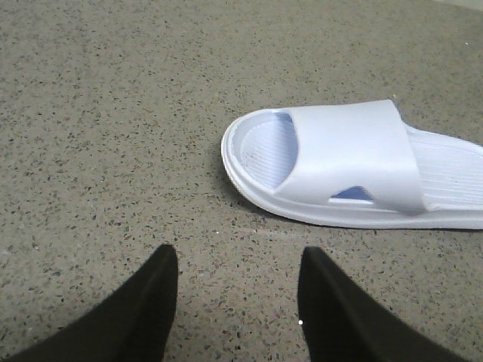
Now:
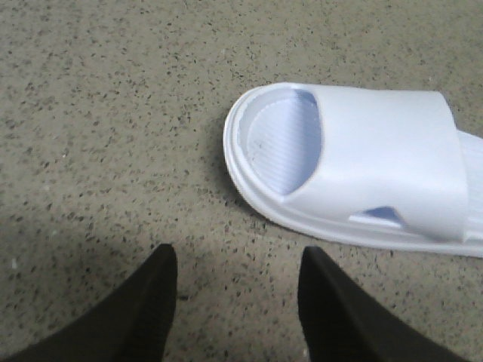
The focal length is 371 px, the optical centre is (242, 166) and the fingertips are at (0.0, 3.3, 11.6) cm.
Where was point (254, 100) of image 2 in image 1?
[242, 122]
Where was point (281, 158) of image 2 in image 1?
[269, 165]
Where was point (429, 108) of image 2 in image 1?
[381, 111]
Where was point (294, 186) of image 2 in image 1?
[281, 181]
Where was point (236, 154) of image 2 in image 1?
[232, 161]
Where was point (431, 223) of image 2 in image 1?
[396, 196]
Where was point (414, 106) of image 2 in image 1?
[369, 111]
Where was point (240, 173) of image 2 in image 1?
[237, 175]
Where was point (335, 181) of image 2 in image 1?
[312, 171]
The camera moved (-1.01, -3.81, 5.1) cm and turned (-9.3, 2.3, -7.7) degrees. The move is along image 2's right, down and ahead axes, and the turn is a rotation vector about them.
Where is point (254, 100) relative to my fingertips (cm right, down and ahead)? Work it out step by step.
Match in image 1: (242, 122)
Lens distortion: small
Corrected for the turn = (242, 122) rotated by (9.3, -2.3, 7.7) degrees = (237, 59)
Shift in y = 59 - 100 = -41 px
Pixels from centre = 59 - 166 = -107 px
Depth = (focal length * move down - pixels from centre * move ahead) / shift = (371 * (-3.81) - (-107) * 5.1) / (-41) = (-1413.51 - (-545.7)) / (-41) = -867.81 / (-41) = 21.2 cm
Right of the camera = (x - centre x) * depth / focal length = (254 - 242) * 21.2 / 371 = 0.7 cm
Down from the camera = (y - centre y) * depth / focal length = (100 - 166) * 21.2 / 371 = -3.8 cm
Offset = (right, down, depth) - fingertips = (0.7, -3.8, 21.2) - (0.0, 3.3, 11.6) = (0.7, -7.1, 9.6) cm
Would closing now pinch that exact spot? no
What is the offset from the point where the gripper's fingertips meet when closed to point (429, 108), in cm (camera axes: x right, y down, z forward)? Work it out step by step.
Match in image 1: (381, 111)
Lens distortion: small
Corrected for the turn = (381, 111) rotated by (9.3, -2.3, 7.7) degrees = (379, 68)
Shift in x = 379 - 429 = -50 px
Pixels from centre = 379 - 242 = 137 px
Depth = (focal length * move right - pixels from centre * move ahead) / shift = (371 * (-1.01) - 137 * 5.1) / (-50) = (-374.71 - 698.7) / (-50) = -1073.41 / (-50) = 21.5 cm
Right of the camera = (x - centre x) * depth / focal length = (429 - 242) * 21.5 / 371 = 10.8 cm
Down from the camera = (y - centre y) * depth / focal length = (108 - 166) * 21.5 / 371 = -3.4 cm
Offset = (right, down, depth) - fingertips = (10.8, -3.4, 21.5) - (0.0, 3.3, 11.6) = (10.8, -6.7, 9.9) cm
Would closing now pinch that exact spot? no
